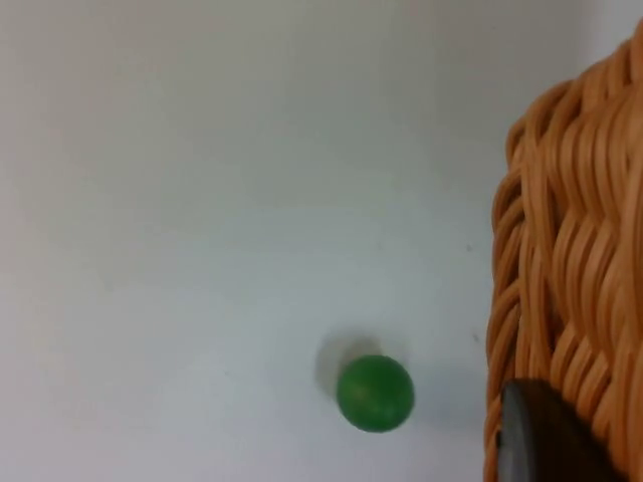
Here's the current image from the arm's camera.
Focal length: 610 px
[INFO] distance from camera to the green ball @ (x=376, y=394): 13.3 inches
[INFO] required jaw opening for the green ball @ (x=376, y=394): 1.7 inches
